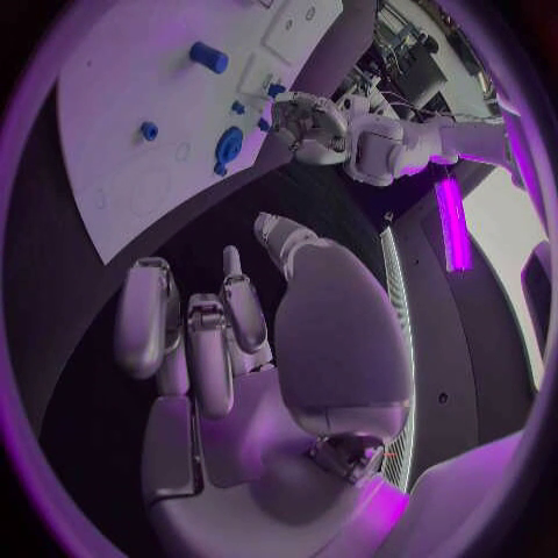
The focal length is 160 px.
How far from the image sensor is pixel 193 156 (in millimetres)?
196

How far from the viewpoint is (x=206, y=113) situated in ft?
0.51

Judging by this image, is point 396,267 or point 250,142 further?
point 396,267

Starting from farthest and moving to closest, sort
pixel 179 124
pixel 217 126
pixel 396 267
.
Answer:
pixel 396 267 → pixel 217 126 → pixel 179 124

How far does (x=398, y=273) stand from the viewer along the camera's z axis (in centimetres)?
165.6

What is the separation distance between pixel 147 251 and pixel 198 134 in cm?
20.5

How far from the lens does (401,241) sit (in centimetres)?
181.0

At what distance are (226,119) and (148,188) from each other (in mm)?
147

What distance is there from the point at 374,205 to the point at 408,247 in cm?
80.0

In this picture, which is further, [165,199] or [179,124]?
[165,199]

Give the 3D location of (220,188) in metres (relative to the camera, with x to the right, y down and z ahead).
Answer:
(-0.144, -0.192, 0.375)

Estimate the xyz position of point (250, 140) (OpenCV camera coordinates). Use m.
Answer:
(-0.055, -0.256, 0.304)

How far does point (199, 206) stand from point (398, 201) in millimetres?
2773

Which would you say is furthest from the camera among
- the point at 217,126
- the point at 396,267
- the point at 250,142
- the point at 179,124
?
the point at 396,267

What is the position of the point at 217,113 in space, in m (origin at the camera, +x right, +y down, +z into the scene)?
(-0.083, -0.195, 0.172)

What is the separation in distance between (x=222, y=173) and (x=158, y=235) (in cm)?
16.3

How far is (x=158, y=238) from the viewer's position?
0.27m

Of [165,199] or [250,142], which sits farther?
[250,142]

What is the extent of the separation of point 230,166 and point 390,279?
85.69 inches

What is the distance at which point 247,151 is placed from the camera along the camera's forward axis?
332 millimetres

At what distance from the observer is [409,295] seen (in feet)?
4.52

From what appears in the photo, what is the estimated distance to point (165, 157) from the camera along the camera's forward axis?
150 millimetres

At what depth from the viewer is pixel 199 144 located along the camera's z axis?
0.19 meters
